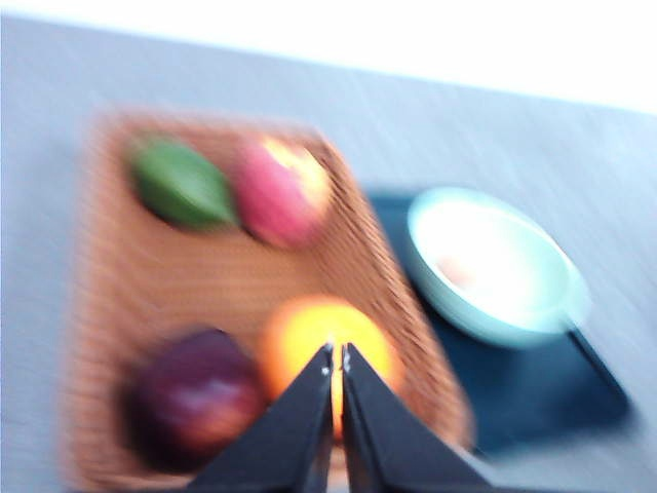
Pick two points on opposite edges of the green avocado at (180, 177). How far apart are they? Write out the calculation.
Physical span ≈ 6.9 cm
Edges: (172, 140), (191, 228)
Span in the image = √((191 − 172)² + (228 − 140)²) = 90 px
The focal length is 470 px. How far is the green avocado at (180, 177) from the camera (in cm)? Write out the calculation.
Depth = focal length × physical span / span in the image = 470 × 6.9 / 90 = 36.0 cm
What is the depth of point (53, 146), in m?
0.424
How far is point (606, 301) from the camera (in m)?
0.474
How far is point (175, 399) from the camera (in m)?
0.219
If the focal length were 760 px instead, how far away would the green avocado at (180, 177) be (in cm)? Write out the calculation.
Depth = focal length × physical span / span in the image = 760 × 6.9 / 90 = 58.3 cm
